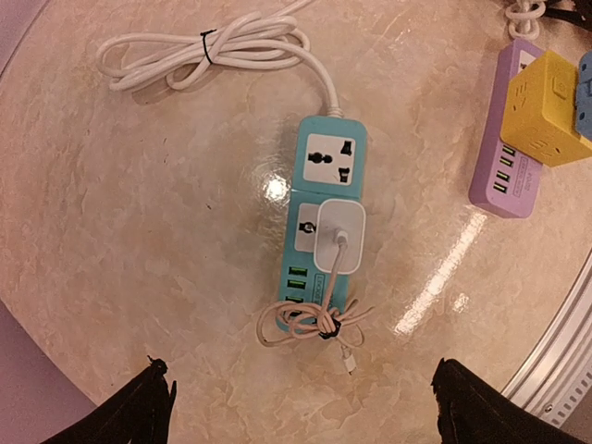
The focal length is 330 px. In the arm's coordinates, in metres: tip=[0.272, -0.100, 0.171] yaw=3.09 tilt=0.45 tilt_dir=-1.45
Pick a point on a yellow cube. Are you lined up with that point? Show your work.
Yellow cube: at (539, 113)
Where the gripper would land: (312, 314)
Offset right in the picture ≈ 0.149 m
Offset up in the picture ≈ 0.116 m
Picture right, in the arm's axes = (cos(yaw), sin(yaw)) = (cos(3.09), sin(3.09)) = (-0.999, 0.052)
Picture up, in the arm's axes = (-sin(yaw), cos(yaw)) = (-0.052, -0.999)
Move = offset right * picture right + offset up * picture up = 0.149 * (-0.999, 0.052) + 0.116 * (-0.052, -0.999) = (-0.155, -0.108) m
New position = tip + move = (0.272, -0.100) + (-0.155, -0.108) = (0.117, -0.208) m
Length of the move = sqrt((-0.155)^2 + (-0.108)^2) = 0.189 m
Lined up (within 0.02 m)? 0.189 >= 0.02, so no
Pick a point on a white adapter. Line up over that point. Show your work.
White adapter: at (339, 216)
Where the gripper would land: (312, 314)
Offset right in the picture ≈ 0.016 m
Offset up in the picture ≈ 0.053 m
Picture right, in the arm's axes = (cos(yaw), sin(yaw)) = (cos(3.09), sin(3.09)) = (-0.999, 0.052)
Picture up, in the arm's axes = (-sin(yaw), cos(yaw)) = (-0.052, -0.999)
Move = offset right * picture right + offset up * picture up = 0.016 * (-0.999, 0.052) + 0.053 * (-0.052, -0.999) = (-0.019, -0.052) m
New position = tip + move = (0.272, -0.100) + (-0.019, -0.052) = (0.253, -0.152) m
Length of the move = sqrt((-0.019)^2 + (-0.052)^2) = 0.055 m
Lined up before moving (within 0.02 m)? 0.055 >= 0.02, so no
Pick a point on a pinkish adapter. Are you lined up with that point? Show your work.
Pinkish adapter: at (504, 187)
Where the gripper would land: (312, 314)
Offset right in the picture ≈ 0.148 m
Offset up in the picture ≈ 0.073 m
Picture right, in the arm's axes = (cos(yaw), sin(yaw)) = (cos(3.09), sin(3.09)) = (-0.999, 0.052)
Picture up, in the arm's axes = (-sin(yaw), cos(yaw)) = (-0.052, -0.999)
Move = offset right * picture right + offset up * picture up = 0.148 * (-0.999, 0.052) + 0.073 * (-0.052, -0.999) = (-0.152, -0.065) m
New position = tip + move = (0.272, -0.100) + (-0.152, -0.065) = (0.120, -0.165) m
Length of the move = sqrt((-0.152)^2 + (-0.065)^2) = 0.165 m
Lined up (within 0.02 m)? 0.165 >= 0.02, so no
